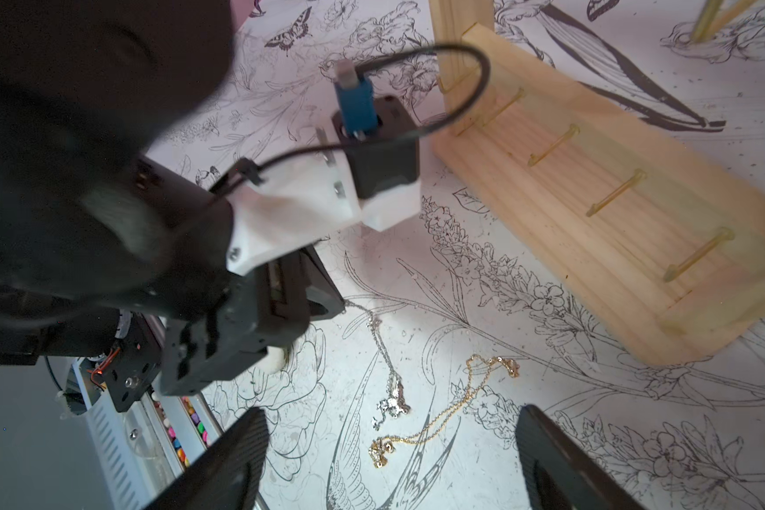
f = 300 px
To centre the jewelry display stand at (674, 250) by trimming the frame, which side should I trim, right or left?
Left.
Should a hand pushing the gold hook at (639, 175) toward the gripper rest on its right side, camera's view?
Yes.
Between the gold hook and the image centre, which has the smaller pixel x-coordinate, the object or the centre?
The centre.
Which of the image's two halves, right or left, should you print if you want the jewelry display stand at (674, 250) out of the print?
Left.
